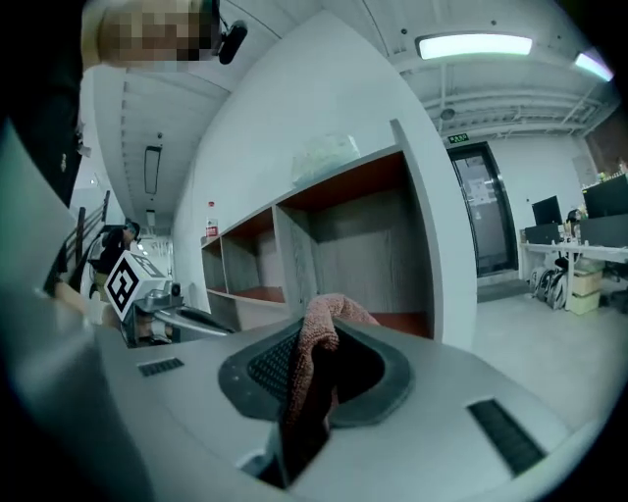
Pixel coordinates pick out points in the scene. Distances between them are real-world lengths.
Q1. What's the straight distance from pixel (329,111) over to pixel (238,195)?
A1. 53.1 cm

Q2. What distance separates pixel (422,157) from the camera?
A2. 24.3 cm

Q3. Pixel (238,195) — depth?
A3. 64.7 cm

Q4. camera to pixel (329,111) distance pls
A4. 36.1 cm

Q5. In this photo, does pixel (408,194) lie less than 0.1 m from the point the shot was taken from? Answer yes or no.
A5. no

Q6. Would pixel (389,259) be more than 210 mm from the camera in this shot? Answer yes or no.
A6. yes

